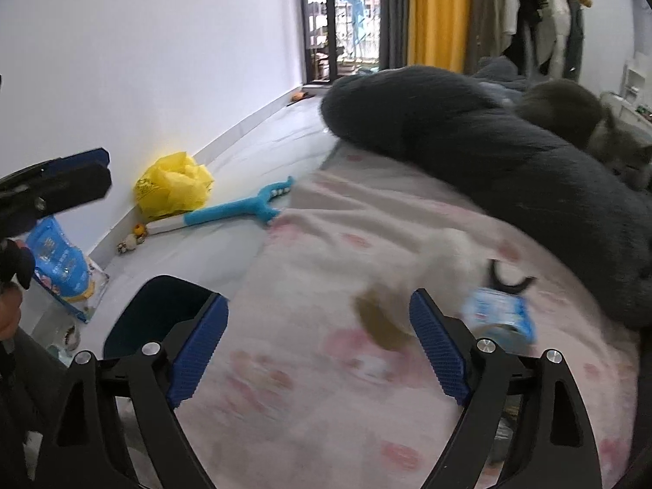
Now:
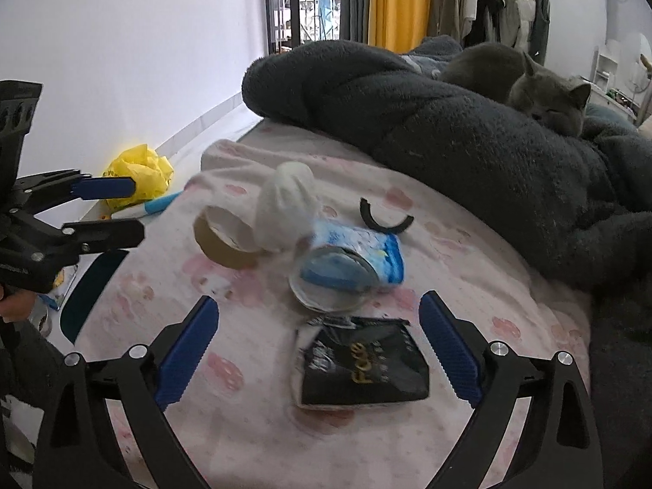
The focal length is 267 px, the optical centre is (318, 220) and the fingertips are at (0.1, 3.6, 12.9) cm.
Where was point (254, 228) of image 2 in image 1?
[406, 296]
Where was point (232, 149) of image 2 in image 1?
[332, 184]
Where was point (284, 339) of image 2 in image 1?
[448, 413]
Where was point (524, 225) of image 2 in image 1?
[609, 281]
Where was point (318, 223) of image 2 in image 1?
[470, 292]
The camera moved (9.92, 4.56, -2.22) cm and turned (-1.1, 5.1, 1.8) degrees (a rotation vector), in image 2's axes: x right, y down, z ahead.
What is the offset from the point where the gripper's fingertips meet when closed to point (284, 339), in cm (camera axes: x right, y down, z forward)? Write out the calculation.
Match in image 1: (448, 413)
Lens distortion: too large to triangulate
Estimated depth: about 15.3 cm
Right of the camera: about -2.1 cm
Down from the camera: about 7.4 cm
From the fingertips = (right, down, depth) - fingertips = (-2.1, 7.4, 15.3) - (0.1, 3.6, 12.9) = (-2.2, 3.8, 2.4) cm
Is that point where the fingertips would close? no
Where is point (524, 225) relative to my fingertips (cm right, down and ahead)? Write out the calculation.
Match in image 1: (609, 281)
Lens distortion: too large to triangulate
Estimated depth: about 19.5 cm
Right of the camera: about 19.4 cm
Down from the camera: about 0.5 cm
From the fingertips = (right, down, depth) - fingertips = (19.4, 0.5, 19.5) - (0.1, 3.6, 12.9) = (19.3, -3.1, 6.6) cm
Is that point where the fingertips would close? no
